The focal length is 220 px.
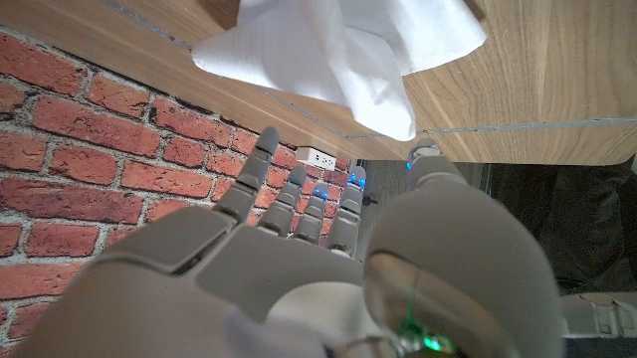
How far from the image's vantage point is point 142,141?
486 mm

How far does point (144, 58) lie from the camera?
35.7 cm

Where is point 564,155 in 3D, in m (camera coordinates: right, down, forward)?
(0.433, -0.051, 0.395)

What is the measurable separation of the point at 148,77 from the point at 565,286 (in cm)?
147.9

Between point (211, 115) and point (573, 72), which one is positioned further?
point (211, 115)

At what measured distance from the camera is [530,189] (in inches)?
52.31

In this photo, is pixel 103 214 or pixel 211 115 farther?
pixel 211 115

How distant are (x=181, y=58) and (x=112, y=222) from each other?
14.18 inches

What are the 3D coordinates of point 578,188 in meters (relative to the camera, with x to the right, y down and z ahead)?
(1.168, 0.008, 1.009)

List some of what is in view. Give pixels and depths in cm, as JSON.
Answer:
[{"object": "handkerchief", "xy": [333, 50], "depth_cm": 13.1}]

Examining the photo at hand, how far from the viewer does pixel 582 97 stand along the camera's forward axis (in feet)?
0.785

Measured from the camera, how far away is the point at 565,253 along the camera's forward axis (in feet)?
3.041

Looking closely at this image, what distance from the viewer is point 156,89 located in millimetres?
495

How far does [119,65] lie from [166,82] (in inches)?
2.80

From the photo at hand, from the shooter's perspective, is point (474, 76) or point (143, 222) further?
point (143, 222)

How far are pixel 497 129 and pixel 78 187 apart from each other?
0.754 metres

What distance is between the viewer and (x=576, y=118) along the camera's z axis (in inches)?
11.02

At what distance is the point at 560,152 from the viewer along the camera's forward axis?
0.386m
